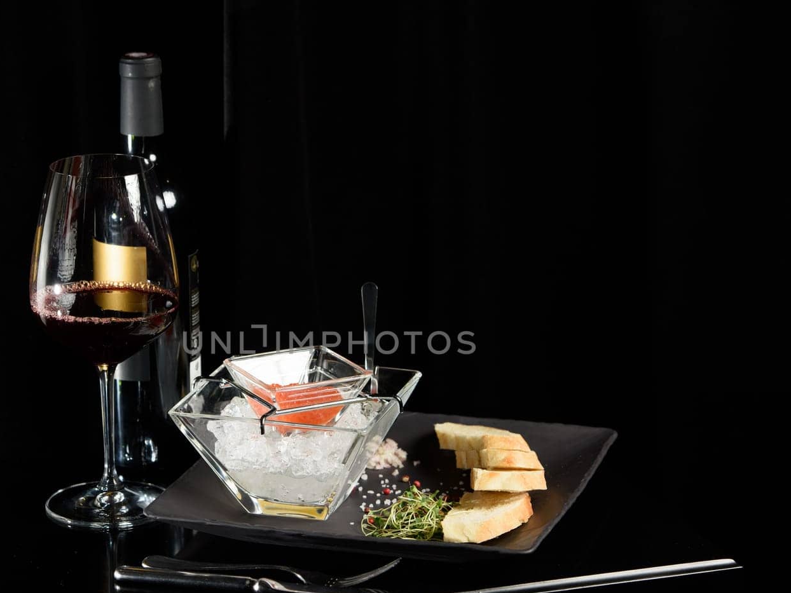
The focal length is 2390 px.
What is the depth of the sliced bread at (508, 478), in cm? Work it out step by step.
Edges: (470, 479), (546, 482)
Physical size ≈ 5.3 cm
Apparent size = √((546 - 470)² + (482 - 479)²) = 76 px
Distance from the camera = focal length · physical size / apparent size = 2390 · 5.3 / 76 = 166.7 cm
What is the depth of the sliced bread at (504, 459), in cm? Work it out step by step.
Edges: (455, 458), (538, 459)
Physical size ≈ 5.9 cm
Apparent size = √((538 - 455)² + (459 - 458)²) = 83 px
Distance from the camera = focal length · physical size / apparent size = 2390 · 5.9 / 83 = 169.9 cm
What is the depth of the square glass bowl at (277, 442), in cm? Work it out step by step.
Edges: (168, 412), (406, 401)
Physical size ≈ 16.3 cm
Apparent size = √((406 - 168)² + (412 - 401)²) = 238 px
Distance from the camera = focal length · physical size / apparent size = 2390 · 16.3 / 238 = 163.7 cm
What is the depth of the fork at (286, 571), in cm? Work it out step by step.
Edges: (140, 565), (394, 568)
Physical size ≈ 16.9 cm
Apparent size = √((394 - 140)² + (568 - 565)²) = 254 px
Distance from the camera = focal length · physical size / apparent size = 2390 · 16.9 / 254 = 159.0 cm
